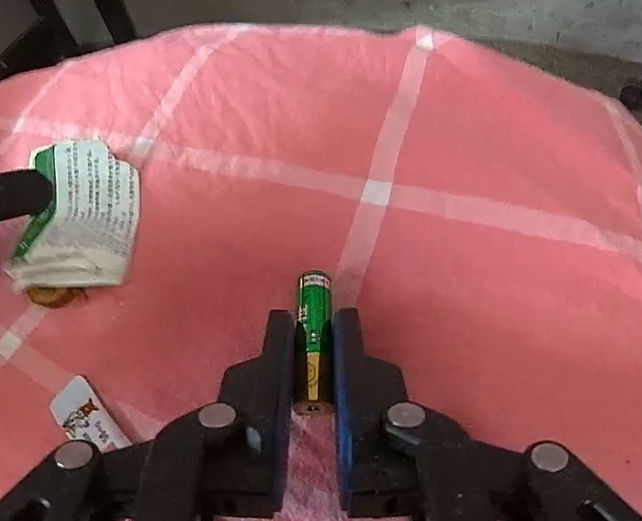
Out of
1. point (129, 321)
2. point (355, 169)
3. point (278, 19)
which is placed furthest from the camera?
point (278, 19)

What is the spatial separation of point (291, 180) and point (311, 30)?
0.105m

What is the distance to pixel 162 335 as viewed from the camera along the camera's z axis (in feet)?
0.421

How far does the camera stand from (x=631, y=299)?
0.119 meters

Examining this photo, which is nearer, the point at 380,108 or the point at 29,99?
the point at 380,108

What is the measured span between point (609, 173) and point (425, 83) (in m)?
0.082

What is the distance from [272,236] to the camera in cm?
14.3

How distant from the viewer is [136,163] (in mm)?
174

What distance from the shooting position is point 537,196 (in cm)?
14.0

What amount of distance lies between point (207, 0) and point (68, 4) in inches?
19.79

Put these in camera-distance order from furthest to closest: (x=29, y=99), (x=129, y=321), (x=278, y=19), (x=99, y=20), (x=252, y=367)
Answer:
(x=99, y=20)
(x=278, y=19)
(x=29, y=99)
(x=129, y=321)
(x=252, y=367)

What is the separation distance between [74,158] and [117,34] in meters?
1.257

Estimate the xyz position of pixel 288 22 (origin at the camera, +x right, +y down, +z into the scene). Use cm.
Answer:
(-7.9, -58.0, 102.6)

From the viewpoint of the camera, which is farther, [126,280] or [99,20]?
[99,20]

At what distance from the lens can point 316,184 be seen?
153mm

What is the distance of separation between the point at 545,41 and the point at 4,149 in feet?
3.375

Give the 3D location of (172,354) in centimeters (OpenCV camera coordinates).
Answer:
(-4.1, 2.7, 12.4)

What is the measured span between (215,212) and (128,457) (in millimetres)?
96

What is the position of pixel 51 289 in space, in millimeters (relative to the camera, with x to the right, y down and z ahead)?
(-94, 12, 143)

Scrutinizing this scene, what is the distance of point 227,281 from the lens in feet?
0.448

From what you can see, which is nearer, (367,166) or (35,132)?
(367,166)

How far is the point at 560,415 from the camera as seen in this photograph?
10.1 centimetres

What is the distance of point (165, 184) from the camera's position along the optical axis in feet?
0.539
